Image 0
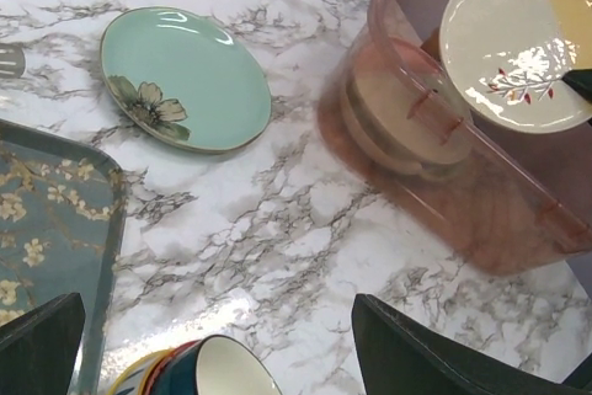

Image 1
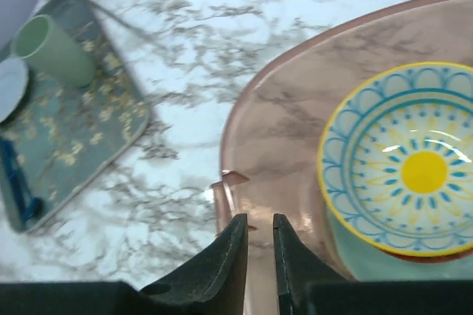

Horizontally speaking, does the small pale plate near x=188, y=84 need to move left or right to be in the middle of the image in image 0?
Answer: right
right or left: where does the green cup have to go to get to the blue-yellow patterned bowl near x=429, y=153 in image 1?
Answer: right
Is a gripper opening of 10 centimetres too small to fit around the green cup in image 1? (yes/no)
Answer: no
